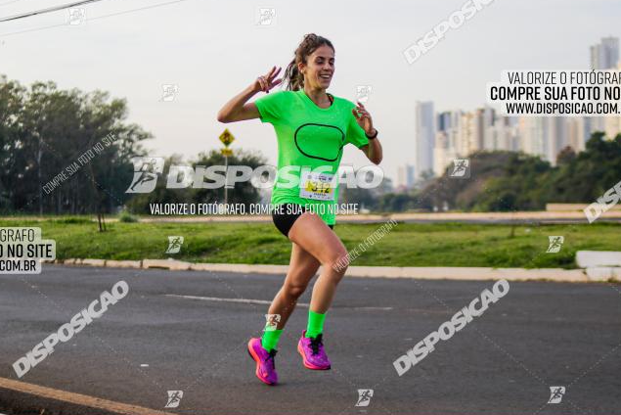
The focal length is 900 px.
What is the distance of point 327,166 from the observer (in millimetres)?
5239

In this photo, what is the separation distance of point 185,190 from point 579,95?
25.3 m

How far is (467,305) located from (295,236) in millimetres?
6345

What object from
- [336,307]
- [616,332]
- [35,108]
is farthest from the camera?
[35,108]

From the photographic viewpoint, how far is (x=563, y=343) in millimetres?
7969

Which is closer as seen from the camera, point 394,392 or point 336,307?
point 394,392

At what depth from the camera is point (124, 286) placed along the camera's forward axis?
46.2 ft

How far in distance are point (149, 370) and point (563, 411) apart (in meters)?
2.98

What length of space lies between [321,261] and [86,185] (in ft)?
153

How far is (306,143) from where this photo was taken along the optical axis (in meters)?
5.13

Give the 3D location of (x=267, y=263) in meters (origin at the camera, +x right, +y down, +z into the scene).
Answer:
(-0.91, 1.18, 18.92)

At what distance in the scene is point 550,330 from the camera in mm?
8815

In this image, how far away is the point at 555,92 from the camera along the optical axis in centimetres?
1534

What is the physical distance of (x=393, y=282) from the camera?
14895 mm

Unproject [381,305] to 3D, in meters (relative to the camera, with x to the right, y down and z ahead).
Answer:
(0.88, 1.21, 11.18)

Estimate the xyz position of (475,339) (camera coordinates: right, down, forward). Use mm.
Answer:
(1478, 1178, 8156)

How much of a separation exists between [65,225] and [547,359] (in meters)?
23.4

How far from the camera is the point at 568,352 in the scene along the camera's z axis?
7.43 metres

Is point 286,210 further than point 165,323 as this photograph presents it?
No

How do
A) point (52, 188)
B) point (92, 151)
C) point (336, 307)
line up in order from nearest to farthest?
point (336, 307), point (92, 151), point (52, 188)

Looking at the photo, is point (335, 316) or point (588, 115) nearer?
point (335, 316)

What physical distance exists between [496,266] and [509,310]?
600cm

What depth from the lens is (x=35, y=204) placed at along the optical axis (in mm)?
43051
